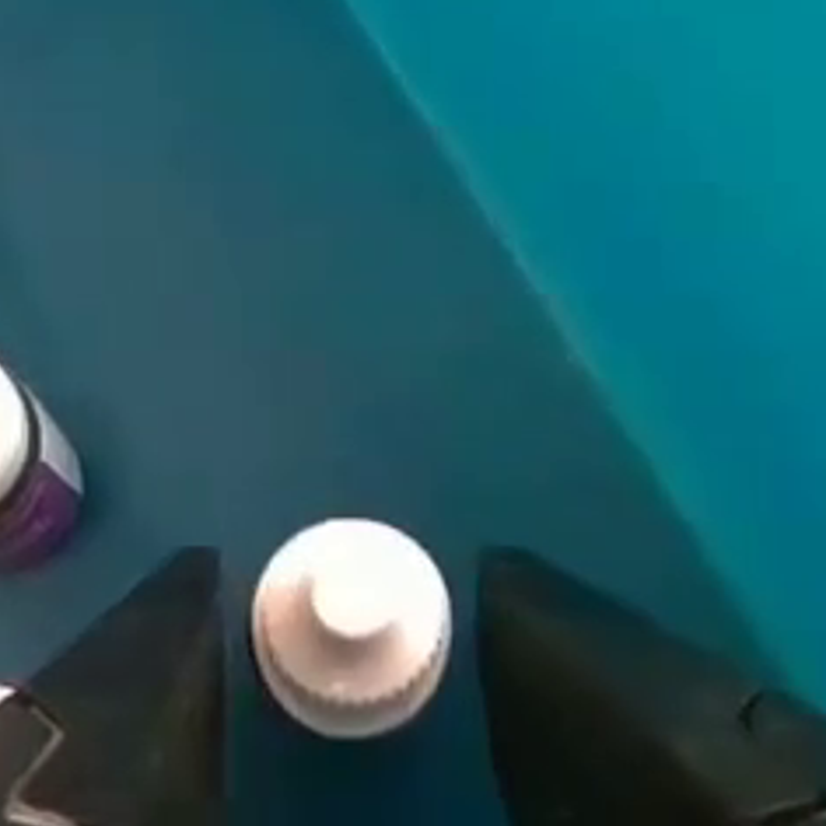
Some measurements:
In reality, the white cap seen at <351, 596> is 2 centimeters wide.
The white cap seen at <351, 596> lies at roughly 10 centimeters from the camera.
